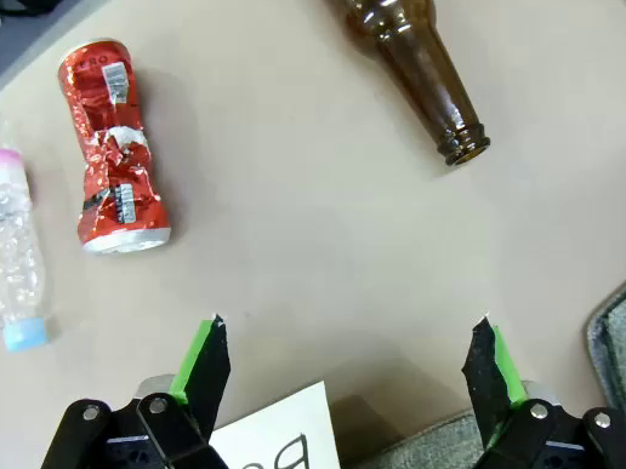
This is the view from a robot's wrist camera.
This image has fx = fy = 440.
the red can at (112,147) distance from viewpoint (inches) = 9
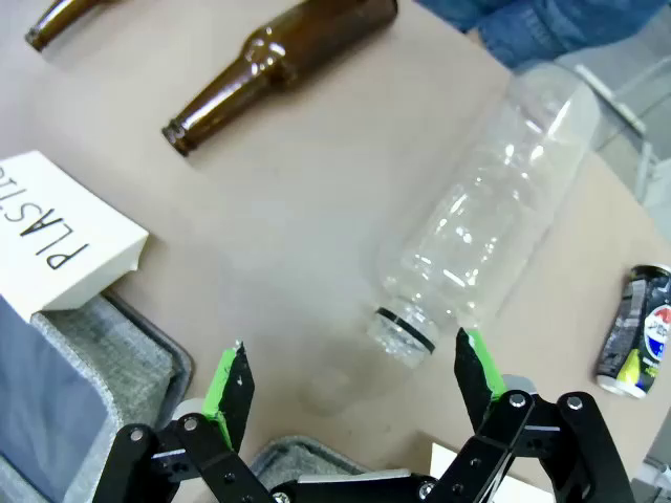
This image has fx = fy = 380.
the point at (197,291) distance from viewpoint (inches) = 10
